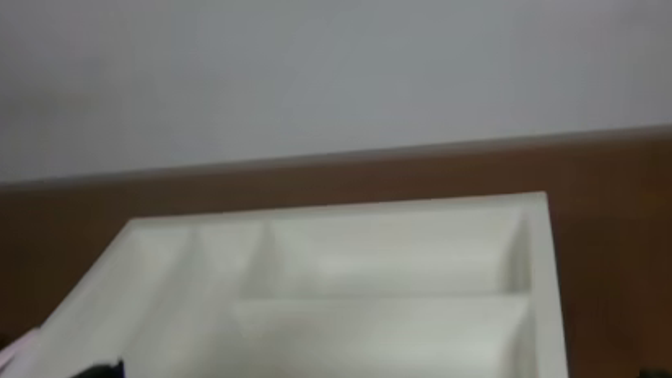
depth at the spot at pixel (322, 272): 50 cm.
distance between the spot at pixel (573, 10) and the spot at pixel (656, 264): 27 cm.
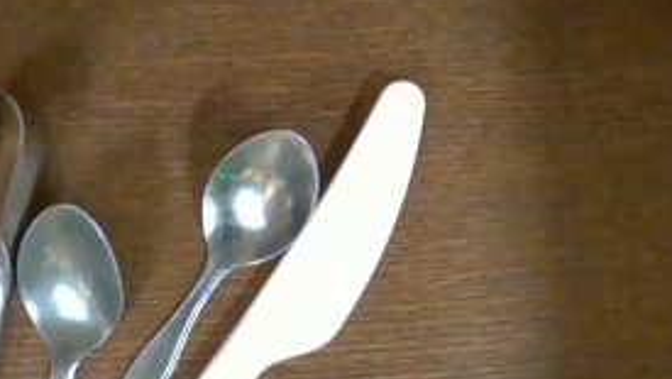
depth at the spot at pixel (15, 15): 21 cm.
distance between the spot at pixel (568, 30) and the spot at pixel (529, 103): 2 cm.
